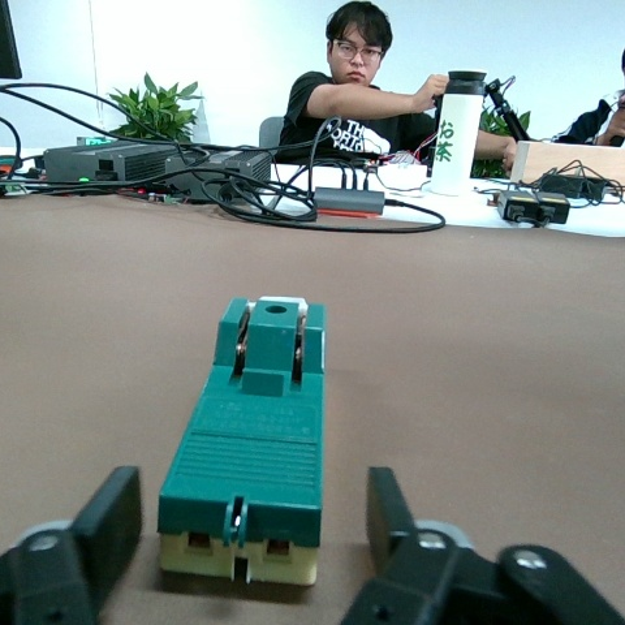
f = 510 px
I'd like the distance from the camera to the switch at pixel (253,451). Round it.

Roughly 15 cm from the viewpoint.

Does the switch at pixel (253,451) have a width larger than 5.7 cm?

No.

